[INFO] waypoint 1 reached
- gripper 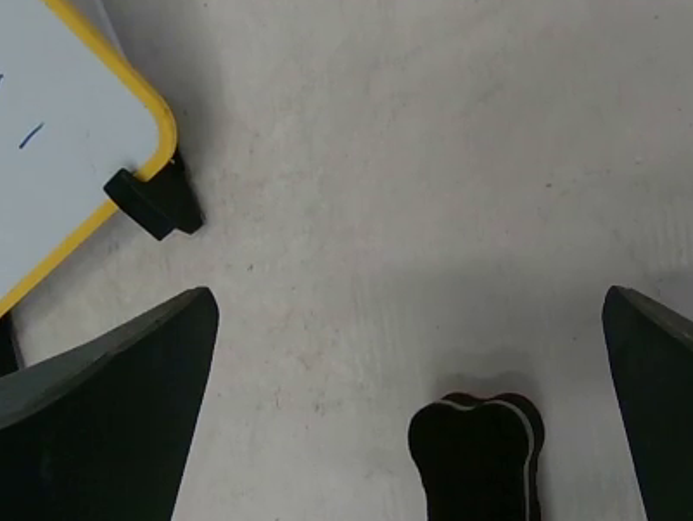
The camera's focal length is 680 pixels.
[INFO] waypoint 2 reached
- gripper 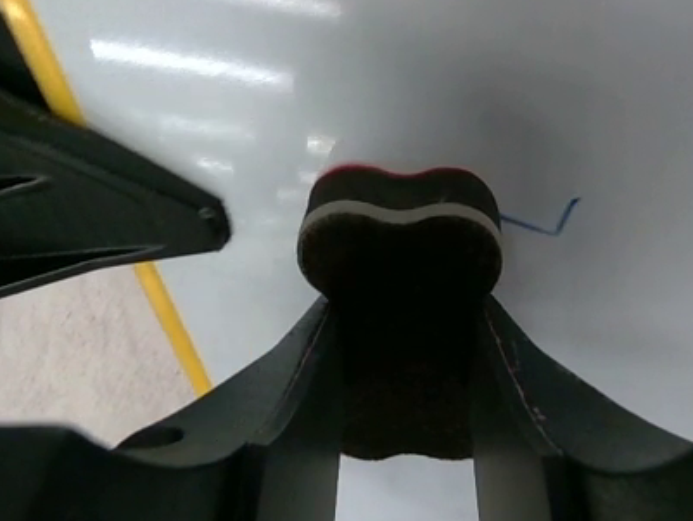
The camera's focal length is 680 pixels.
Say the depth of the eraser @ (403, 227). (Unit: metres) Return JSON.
{"value_m": 0.125}
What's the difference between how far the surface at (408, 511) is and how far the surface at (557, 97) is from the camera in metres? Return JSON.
{"value_m": 0.092}
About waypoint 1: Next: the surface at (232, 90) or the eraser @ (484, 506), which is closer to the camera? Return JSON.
{"value": "eraser @ (484, 506)"}
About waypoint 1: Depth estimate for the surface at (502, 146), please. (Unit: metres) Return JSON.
{"value_m": 0.223}
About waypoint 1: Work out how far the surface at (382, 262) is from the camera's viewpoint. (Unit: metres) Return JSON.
{"value_m": 0.247}
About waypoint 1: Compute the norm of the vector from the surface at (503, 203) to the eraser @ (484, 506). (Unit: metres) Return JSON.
{"value_m": 0.096}
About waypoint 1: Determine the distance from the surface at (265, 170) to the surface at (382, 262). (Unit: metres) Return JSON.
{"value_m": 0.067}
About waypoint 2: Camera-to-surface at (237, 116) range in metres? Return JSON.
{"value_m": 0.134}
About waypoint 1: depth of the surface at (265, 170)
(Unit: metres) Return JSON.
{"value_m": 0.279}
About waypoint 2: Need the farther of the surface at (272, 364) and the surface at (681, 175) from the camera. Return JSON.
{"value": "surface at (681, 175)"}
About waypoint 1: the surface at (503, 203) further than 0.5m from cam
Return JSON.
{"value": false}
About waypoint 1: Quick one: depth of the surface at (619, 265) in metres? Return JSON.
{"value_m": 0.200}
